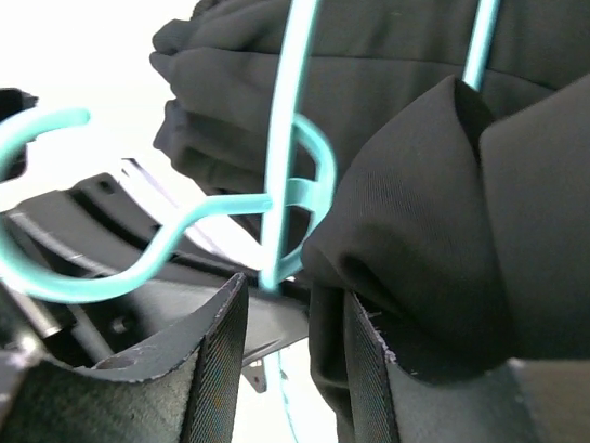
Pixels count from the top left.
closer one? the spot at (415, 438) / the spot at (430, 55)
(A) the spot at (430, 55) (B) the spot at (415, 438)
Answer: (B)
whats closer to the camera the spot at (432, 138) or the spot at (447, 433)
(A) the spot at (432, 138) (B) the spot at (447, 433)
Answer: (B)
If you stretched a string from the spot at (432, 138) straight to the spot at (112, 224), how long would it be?
(A) 132 mm (B) 274 mm
Answer: (A)
distance from the spot at (316, 257) to the spot at (415, 438)?
(A) 23 mm (B) 40 mm (C) 72 mm
Answer: (C)
What is the Euclidean distance between the spot at (430, 55) and the spot at (447, 433)?
(A) 100 mm (B) 185 mm
Answer: (B)
How far into the scene is the spot at (316, 257), counting from the camera?
(A) 127 mm (B) 181 mm (C) 259 mm (D) 370 mm
Answer: (A)
checking depth order, the spot at (112, 224) or the spot at (40, 36) nearer the camera?
(A) the spot at (40, 36) (B) the spot at (112, 224)
Answer: (B)
